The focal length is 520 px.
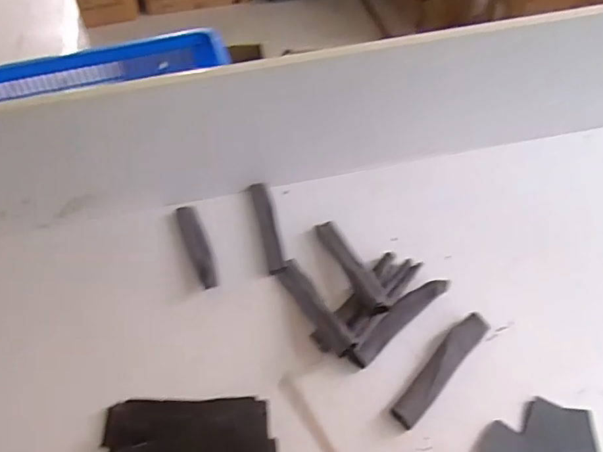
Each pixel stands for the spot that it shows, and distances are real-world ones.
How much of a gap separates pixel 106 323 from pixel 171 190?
0.895 feet

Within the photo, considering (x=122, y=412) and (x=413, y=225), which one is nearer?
(x=122, y=412)

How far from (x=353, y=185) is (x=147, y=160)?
382 mm

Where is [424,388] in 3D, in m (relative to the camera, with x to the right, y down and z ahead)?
(0.162, 0.215, 0.693)

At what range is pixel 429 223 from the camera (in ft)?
2.950

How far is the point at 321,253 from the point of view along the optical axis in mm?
826

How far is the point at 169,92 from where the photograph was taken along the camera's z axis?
930 mm

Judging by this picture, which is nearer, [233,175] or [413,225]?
[413,225]

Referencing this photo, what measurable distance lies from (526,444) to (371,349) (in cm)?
21.5

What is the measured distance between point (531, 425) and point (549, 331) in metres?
0.148

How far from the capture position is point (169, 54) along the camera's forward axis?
3.933ft

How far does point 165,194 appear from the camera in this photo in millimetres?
937

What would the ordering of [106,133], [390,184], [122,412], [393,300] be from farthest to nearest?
[390,184], [106,133], [393,300], [122,412]

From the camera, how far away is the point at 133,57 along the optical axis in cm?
120.3

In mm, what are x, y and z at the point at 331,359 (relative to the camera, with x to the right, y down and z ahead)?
(41, 183, 712)

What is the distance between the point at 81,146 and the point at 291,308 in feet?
1.518

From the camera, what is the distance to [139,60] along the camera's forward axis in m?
1.222

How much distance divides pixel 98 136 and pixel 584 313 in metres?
0.818

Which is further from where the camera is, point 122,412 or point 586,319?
point 586,319

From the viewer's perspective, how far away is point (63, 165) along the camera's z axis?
2.816ft

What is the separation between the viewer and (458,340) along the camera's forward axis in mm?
735

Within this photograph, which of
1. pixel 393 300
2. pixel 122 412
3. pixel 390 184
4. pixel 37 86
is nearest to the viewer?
pixel 122 412

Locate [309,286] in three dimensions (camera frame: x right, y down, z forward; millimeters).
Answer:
(11, 89, 769)
